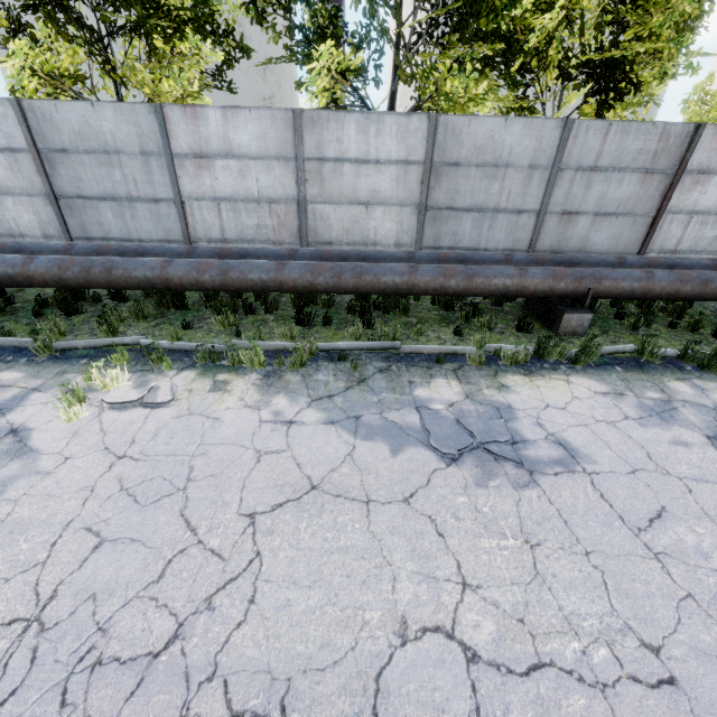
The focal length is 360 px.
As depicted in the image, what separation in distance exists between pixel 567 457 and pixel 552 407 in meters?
1.01

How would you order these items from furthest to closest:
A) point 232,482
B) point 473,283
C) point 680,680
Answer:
point 473,283 → point 232,482 → point 680,680

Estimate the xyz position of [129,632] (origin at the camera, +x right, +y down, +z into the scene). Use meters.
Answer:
(-1.75, 2.09, 2.74)

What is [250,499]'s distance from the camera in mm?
3766

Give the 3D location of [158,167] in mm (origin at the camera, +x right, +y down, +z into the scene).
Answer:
(-4532, -4329, 8125)

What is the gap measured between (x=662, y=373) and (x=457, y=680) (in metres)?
6.04

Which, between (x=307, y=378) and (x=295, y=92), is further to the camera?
(x=295, y=92)

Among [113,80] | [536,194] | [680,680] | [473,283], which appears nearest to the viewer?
[680,680]

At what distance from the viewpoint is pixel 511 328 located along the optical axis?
24.2 ft

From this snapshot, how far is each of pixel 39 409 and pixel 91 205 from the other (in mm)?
6002

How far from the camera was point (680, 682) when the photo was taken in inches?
101

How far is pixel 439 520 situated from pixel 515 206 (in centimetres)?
786

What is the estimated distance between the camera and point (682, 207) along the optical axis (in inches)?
346

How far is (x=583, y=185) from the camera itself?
838 centimetres

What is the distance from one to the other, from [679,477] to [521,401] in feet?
6.23

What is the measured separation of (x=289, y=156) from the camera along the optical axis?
8.05 metres

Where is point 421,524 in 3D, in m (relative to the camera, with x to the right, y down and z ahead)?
(0.63, 1.66, 3.57)

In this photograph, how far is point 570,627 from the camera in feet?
9.34

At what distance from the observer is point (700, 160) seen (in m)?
8.25

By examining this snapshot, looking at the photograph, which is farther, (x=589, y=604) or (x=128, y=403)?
(x=128, y=403)

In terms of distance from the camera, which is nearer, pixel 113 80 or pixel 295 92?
pixel 113 80

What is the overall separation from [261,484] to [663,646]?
3.70 meters

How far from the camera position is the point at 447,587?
121 inches
